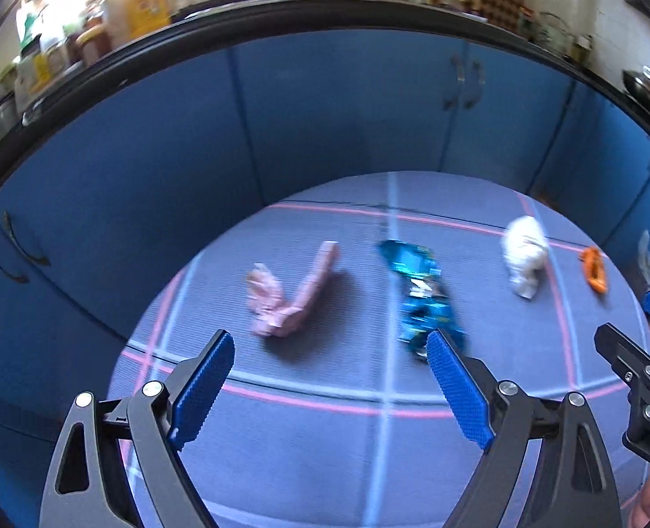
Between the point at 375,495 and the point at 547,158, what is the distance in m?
1.27

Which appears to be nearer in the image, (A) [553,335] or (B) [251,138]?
(A) [553,335]

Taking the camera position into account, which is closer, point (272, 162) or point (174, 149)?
point (174, 149)

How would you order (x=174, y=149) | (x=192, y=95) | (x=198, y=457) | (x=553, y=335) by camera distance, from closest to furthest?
(x=198, y=457) → (x=553, y=335) → (x=192, y=95) → (x=174, y=149)

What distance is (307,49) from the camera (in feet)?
0.75

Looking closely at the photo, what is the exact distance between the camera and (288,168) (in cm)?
35.1

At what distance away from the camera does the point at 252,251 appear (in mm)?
216

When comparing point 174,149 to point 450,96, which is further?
point 450,96

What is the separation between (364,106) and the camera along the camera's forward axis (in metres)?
0.32

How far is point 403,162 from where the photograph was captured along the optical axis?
44.8cm

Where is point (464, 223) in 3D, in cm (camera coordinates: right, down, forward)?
(12.8, -3.7, 22.5)

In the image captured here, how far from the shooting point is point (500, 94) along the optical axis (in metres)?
0.40

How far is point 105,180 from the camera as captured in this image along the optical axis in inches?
8.66

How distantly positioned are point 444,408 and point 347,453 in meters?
0.07

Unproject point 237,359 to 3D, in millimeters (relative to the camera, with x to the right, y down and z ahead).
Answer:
(-58, 63, 166)

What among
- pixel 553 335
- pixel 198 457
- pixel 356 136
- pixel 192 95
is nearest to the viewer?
pixel 198 457

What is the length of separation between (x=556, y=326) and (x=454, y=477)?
0.15 meters

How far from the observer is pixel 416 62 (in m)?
0.29

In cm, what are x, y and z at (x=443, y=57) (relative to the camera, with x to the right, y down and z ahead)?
(17.9, -31.7, 29.6)

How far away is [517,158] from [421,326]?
2.729 feet

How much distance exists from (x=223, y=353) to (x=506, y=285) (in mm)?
211

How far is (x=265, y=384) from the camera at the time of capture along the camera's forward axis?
0.16 metres

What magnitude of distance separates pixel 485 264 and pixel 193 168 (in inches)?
12.61
